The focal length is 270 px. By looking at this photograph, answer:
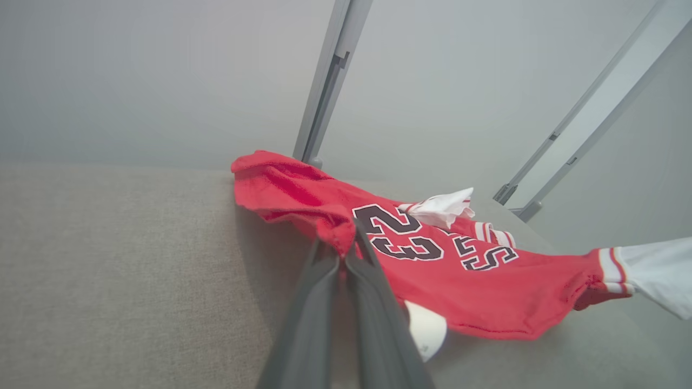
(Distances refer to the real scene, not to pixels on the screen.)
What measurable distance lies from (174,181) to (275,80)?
1.099 feet

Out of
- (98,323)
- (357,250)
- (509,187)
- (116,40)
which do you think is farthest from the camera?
(509,187)

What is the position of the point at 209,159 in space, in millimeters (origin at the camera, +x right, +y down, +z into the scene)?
(-296, -65, 587)

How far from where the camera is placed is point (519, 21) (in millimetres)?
691

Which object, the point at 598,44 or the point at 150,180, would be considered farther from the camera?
the point at 598,44

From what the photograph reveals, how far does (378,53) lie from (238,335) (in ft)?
2.00

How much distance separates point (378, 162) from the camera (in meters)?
0.84

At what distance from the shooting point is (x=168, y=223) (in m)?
0.23

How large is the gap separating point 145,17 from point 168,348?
1.558 feet

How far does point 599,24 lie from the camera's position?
2.660 feet

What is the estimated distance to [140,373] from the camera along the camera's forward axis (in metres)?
0.14

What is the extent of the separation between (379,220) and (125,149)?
506mm

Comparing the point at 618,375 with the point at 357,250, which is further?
the point at 618,375

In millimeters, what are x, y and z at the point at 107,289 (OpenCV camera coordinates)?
(-156, 67, 172)

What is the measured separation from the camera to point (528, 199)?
3.925 feet

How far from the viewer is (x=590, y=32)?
820mm

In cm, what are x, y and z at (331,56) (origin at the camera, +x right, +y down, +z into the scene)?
(-2.7, -28.0, 56.6)

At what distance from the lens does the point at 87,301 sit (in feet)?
0.53

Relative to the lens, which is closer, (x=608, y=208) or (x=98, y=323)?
(x=98, y=323)

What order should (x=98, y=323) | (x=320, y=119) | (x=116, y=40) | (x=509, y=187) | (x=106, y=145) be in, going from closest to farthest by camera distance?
(x=98, y=323)
(x=116, y=40)
(x=106, y=145)
(x=320, y=119)
(x=509, y=187)

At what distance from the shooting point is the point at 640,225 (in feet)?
2.75

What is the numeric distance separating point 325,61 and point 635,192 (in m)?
1.11

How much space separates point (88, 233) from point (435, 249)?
306 mm
